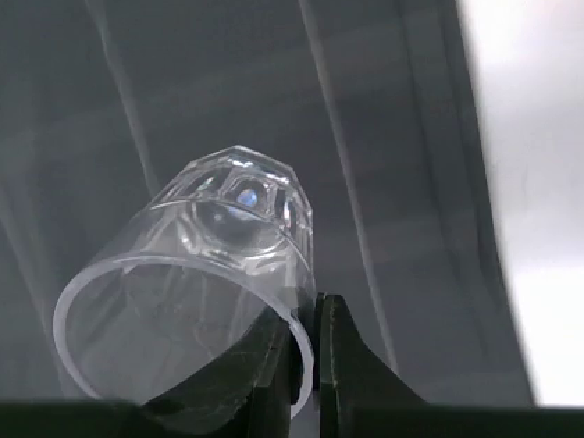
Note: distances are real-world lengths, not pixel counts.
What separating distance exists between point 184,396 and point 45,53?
25.5cm

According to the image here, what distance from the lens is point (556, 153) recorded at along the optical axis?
238mm

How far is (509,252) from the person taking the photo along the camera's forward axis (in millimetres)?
254

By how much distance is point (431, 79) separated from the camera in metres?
0.239

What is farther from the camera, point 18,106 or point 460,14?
point 18,106

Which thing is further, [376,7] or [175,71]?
[175,71]

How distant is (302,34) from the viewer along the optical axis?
0.819 ft

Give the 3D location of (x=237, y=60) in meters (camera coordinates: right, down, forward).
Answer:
(-0.025, -0.074, 0.260)

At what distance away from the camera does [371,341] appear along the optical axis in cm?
27.7

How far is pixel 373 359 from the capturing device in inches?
3.79

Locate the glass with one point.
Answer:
(187,282)

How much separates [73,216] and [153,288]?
5.63 inches

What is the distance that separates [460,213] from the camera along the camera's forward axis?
0.249 metres

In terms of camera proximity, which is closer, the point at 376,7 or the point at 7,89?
the point at 376,7

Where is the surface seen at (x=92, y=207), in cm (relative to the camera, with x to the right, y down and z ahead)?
(-10.6, -0.6, 29.9)

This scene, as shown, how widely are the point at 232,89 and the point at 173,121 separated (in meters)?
0.035

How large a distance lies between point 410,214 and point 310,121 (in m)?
0.064

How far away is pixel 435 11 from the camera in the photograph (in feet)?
0.764
